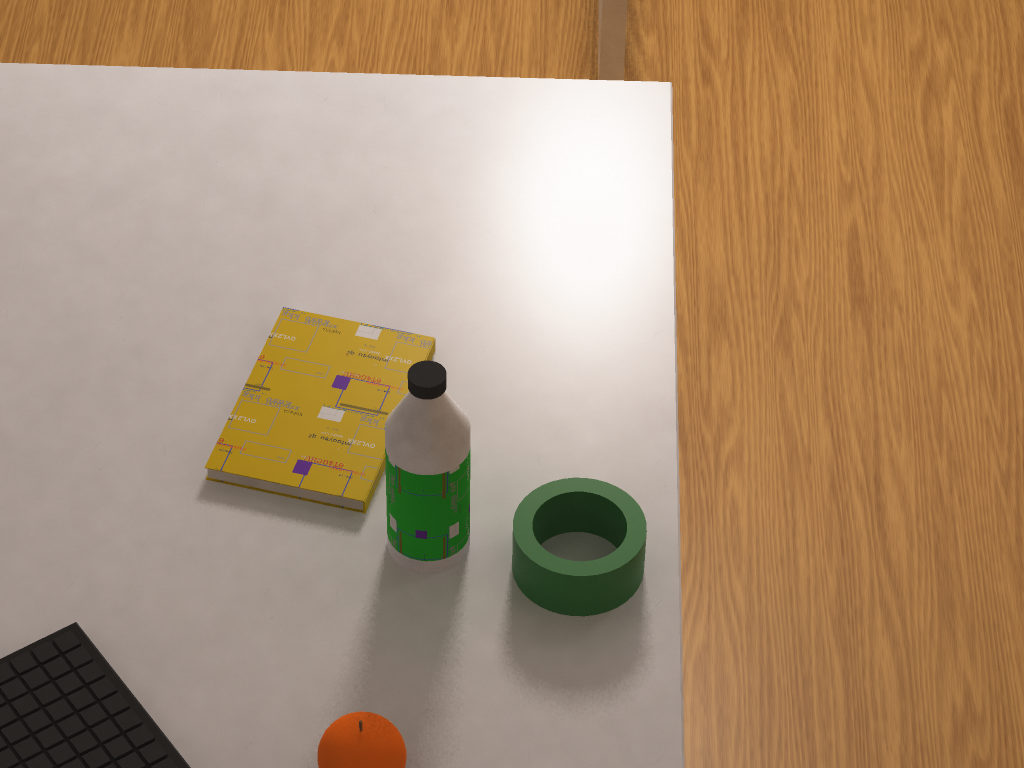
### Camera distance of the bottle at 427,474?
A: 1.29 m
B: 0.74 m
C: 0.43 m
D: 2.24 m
D: 2.24 m

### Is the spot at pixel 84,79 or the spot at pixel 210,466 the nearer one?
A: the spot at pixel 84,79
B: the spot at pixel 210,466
B: the spot at pixel 210,466

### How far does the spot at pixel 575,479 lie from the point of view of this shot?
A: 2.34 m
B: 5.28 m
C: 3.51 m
A: 2.34 m

